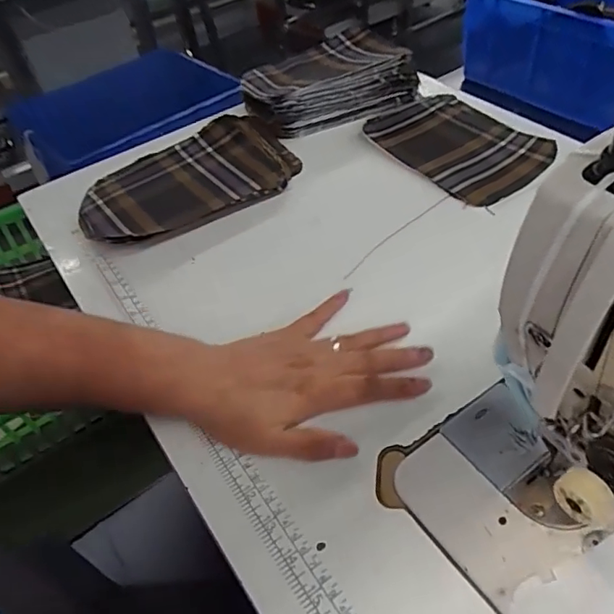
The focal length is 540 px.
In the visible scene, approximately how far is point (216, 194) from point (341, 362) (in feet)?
0.84

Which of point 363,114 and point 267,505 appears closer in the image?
point 267,505

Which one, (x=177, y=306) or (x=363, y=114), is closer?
(x=177, y=306)

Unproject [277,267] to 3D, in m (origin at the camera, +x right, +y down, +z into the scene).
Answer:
(-0.029, -0.038, 0.526)

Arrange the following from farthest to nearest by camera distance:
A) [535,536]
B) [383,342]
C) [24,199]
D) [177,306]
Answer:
[24,199] → [177,306] → [383,342] → [535,536]

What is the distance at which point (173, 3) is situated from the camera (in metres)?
2.30

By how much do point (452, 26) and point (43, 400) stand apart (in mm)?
2387

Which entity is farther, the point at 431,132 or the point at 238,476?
the point at 431,132

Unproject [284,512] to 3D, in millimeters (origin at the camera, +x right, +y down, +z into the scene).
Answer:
(-14, 130, 344)

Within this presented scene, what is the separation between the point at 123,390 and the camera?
372 mm

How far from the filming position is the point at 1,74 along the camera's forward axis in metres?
2.23

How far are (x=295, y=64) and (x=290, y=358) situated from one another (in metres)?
0.47

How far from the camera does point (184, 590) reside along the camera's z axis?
0.44 metres

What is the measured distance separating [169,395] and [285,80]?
0.46 metres

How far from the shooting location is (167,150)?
61.3 cm

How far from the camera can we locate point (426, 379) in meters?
0.39

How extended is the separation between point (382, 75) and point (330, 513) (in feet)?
1.72

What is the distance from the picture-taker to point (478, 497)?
1.113 feet

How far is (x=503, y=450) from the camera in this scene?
1.175ft

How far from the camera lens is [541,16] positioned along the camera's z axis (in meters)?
1.07

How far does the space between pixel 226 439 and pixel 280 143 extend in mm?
389

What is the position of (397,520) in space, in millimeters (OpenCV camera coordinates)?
(56, 132, 334)

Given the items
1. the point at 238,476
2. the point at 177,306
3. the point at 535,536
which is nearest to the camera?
the point at 535,536
